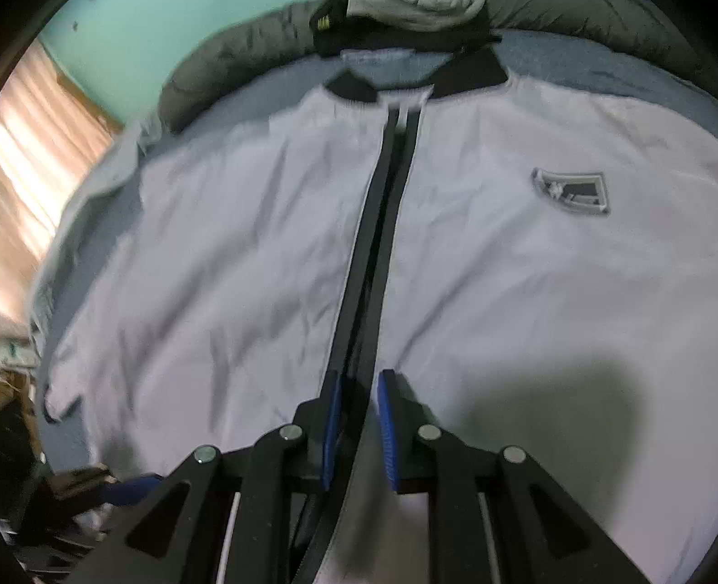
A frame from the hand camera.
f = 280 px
### How much distance separates the camera from the surface at (536, 104)?
15.7 cm.

### Does the surface at (124, 386) lie farther from the camera than the surface at (336, 304)?
Yep.

### For this image, determine the depth of the surface at (396, 407).
9.1 cm.

### The surface at (560, 487) — depth?
4.6 cm.

### What distance is the surface at (536, 286) from the camera at?
10.0 cm.

### How far is the surface at (396, 407) located from the surface at (124, 386)?
23.3 cm.

### Depth to the surface at (342, 284), please.
14.4 cm.

